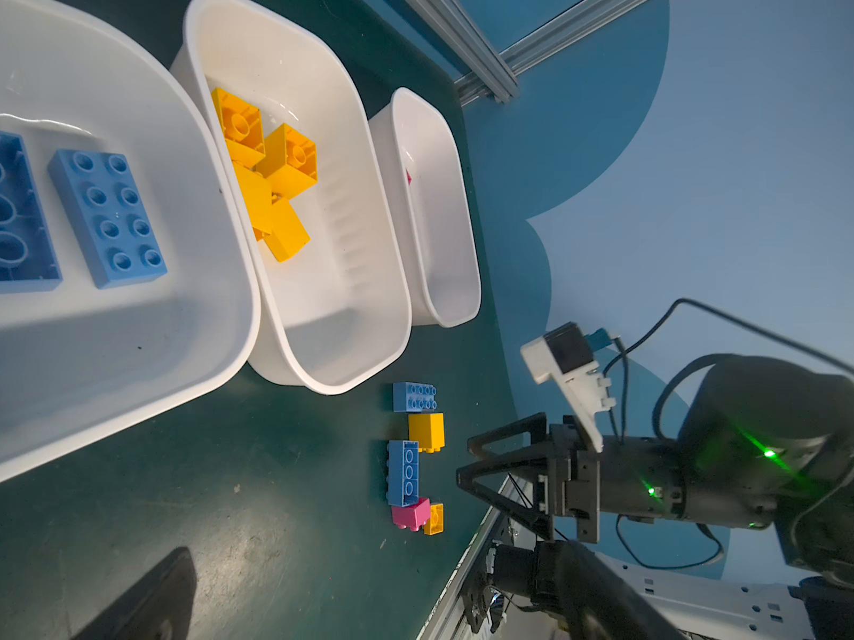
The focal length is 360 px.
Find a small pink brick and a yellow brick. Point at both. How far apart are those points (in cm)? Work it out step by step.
Small pink brick: at (409, 516), depth ≈ 37.9 cm
Yellow brick: at (424, 423), depth ≈ 42.8 cm
Offset in the image plane ≈ 8.4 cm
Depth offset = 42.8 - 37.9 = 4.9 cm
Distance = √(offset in the image plane² + depth offset²) = √(8.4² + 4.9²) = 9.7 cm
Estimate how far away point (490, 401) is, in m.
0.650
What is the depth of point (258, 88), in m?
0.282
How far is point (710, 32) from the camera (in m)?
0.513
